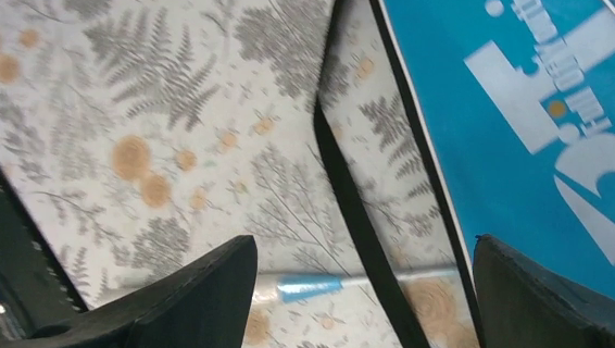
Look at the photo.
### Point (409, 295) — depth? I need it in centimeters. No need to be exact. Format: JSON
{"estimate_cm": 35}

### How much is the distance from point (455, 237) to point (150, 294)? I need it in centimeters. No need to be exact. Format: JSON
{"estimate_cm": 26}

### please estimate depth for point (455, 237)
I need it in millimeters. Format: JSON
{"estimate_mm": 320}

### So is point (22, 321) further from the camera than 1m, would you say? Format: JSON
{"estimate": false}

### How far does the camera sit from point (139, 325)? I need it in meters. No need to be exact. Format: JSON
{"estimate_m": 0.08}

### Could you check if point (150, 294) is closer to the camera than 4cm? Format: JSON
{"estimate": false}

